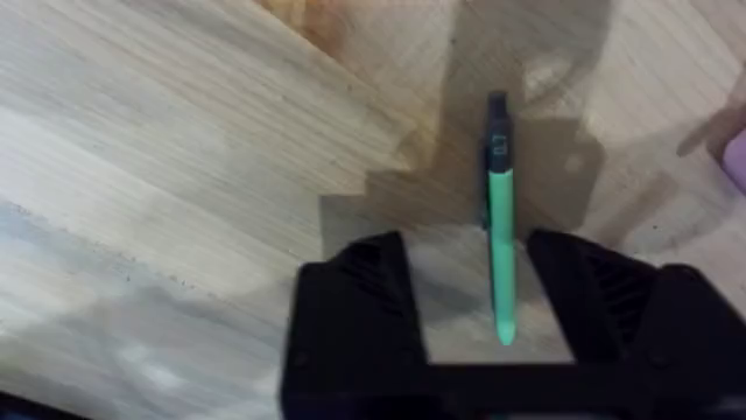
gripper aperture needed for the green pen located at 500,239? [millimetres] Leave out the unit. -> 13
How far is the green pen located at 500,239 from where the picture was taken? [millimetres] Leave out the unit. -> 197
